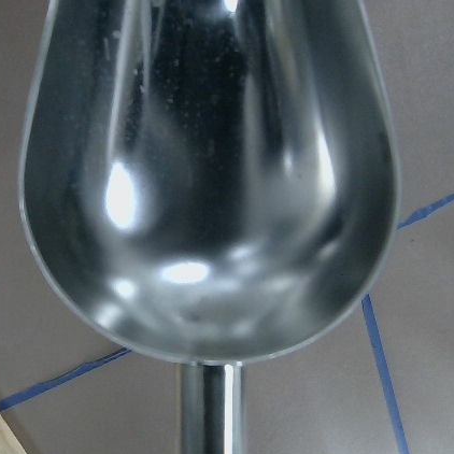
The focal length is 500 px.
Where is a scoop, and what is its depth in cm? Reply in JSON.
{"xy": [209, 182], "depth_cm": 14.5}
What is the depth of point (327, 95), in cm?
15.2
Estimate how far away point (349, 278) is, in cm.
14.7
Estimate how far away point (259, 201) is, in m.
0.145
